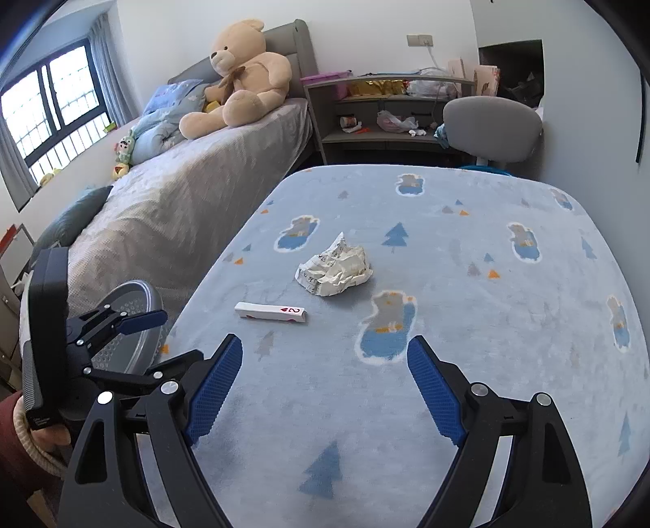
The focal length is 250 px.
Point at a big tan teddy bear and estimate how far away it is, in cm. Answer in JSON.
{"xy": [254, 87], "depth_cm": 114.5}
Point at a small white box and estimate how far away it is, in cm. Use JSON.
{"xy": [249, 310], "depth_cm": 27.4}
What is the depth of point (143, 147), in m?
1.22
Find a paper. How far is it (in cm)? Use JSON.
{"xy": [341, 266], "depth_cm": 25.5}
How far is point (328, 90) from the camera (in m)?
1.14
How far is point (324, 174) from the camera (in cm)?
51.2
